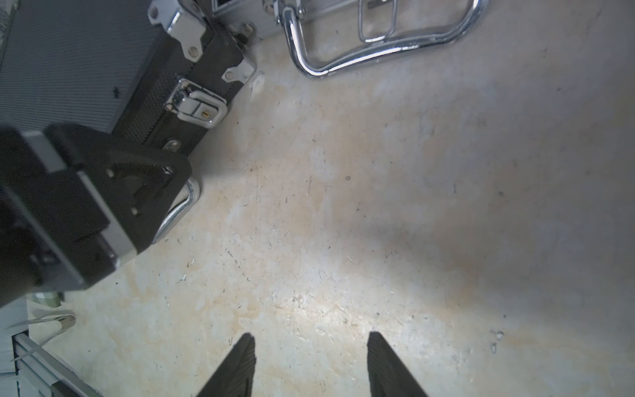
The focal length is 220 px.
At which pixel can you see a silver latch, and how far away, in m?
(196,107), 0.159 m

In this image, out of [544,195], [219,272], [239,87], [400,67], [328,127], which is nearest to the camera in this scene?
[544,195]

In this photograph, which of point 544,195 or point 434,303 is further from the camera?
point 434,303

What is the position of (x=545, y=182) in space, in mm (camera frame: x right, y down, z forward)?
(110, -11, 105)

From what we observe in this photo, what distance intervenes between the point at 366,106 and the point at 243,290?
0.164m

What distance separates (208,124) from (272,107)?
55 mm

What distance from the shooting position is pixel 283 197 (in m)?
0.167

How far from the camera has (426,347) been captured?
132 millimetres

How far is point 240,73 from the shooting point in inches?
6.46

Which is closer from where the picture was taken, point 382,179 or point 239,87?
point 382,179

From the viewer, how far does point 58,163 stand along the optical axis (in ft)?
0.313

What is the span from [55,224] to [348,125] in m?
0.146

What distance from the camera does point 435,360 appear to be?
5.12 inches

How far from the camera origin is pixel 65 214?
9.0 centimetres

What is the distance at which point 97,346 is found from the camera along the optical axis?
0.313m

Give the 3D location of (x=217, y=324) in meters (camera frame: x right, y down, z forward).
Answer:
(-0.090, 0.103, 0.207)

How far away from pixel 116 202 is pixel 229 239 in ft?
0.305

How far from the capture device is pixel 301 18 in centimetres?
13.6
